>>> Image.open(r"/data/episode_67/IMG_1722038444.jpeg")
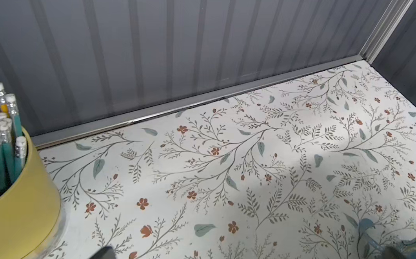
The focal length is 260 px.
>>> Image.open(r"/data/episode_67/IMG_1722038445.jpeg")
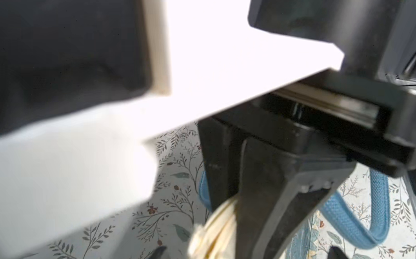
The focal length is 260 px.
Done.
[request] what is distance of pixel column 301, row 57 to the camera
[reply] about 64 mm
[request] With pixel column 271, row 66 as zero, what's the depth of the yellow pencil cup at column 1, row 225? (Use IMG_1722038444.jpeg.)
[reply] about -359 mm
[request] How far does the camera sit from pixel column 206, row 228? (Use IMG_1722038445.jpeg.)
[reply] about 98 mm
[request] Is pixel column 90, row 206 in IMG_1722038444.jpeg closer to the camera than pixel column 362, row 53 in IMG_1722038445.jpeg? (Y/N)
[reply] N
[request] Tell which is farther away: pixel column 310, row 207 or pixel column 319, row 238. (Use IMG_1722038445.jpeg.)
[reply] pixel column 319, row 238
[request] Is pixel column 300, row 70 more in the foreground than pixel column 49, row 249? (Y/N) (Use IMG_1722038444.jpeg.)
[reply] N
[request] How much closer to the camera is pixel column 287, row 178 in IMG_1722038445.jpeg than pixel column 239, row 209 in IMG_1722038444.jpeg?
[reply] 354 mm
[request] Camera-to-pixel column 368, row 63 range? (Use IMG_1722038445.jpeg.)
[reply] about 82 mm
